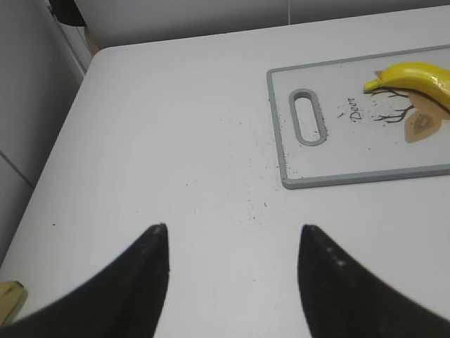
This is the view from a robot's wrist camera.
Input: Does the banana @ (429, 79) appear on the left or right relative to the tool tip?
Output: right
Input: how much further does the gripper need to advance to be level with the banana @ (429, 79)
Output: 0.361 m
